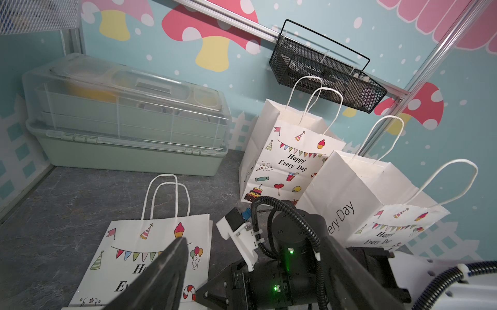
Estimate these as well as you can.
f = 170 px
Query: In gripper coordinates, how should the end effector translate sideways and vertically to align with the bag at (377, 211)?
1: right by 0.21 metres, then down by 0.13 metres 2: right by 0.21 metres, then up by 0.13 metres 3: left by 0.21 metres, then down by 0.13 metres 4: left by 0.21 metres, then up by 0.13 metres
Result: 1
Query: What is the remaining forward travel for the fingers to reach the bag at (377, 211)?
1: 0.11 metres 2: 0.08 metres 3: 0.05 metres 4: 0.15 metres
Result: 4
